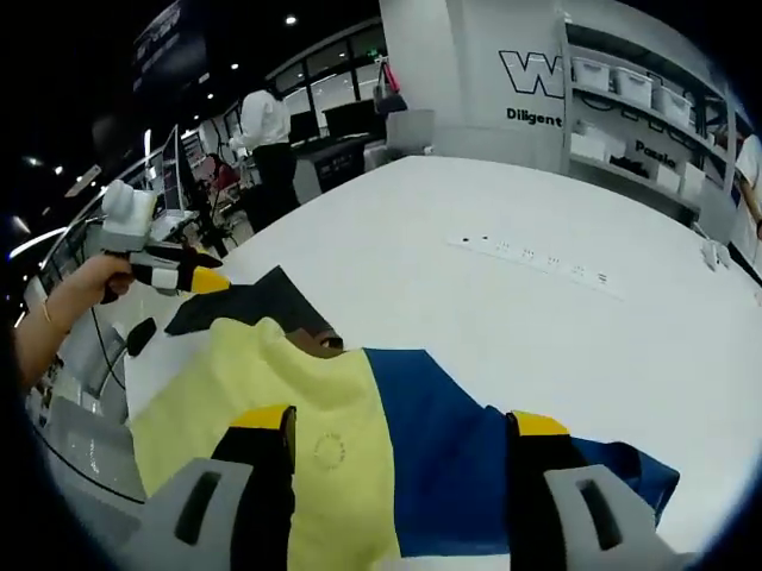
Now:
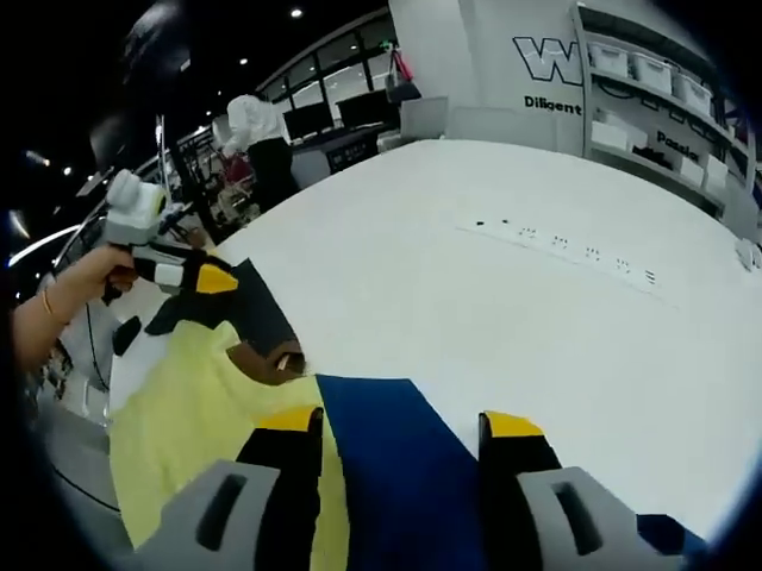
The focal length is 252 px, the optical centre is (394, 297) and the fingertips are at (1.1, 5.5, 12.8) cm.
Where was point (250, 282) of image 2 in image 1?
[281, 286]
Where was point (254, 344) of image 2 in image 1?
[306, 330]
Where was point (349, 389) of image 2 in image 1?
[389, 359]
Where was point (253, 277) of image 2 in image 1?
[284, 282]
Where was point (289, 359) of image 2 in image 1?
[330, 343]
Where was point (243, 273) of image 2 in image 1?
[274, 278]
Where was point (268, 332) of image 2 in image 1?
[307, 323]
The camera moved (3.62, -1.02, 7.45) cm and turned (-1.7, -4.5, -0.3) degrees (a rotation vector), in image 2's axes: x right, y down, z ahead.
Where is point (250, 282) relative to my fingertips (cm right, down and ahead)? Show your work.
Same point in image 1: (281, 286)
Lens distortion: too large to triangulate
Estimated depth ≈ 26.4 cm
Right of the camera ≈ -17.2 cm
Down from the camera ≈ -1.8 cm
From the fingertips = (right, down, depth) − fingertips = (-17.2, -1.8, 26.4) − (1.1, 5.5, 12.8) = (-18.3, -7.3, 13.6) cm
If I closed now, would that point be between the fingertips? no
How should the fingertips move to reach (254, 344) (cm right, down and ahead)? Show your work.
Same point in image 1: (306, 330)
Lens distortion: too large to triangulate
Estimated depth ≈ 20.0 cm
Right of the camera ≈ -12.8 cm
Down from the camera ≈ 4.2 cm
From the fingertips = (right, down, depth) − fingertips = (-12.8, 4.2, 20.0) − (1.1, 5.5, 12.8) = (-13.9, -1.3, 7.2) cm
If I closed now, would that point be between the fingertips? no
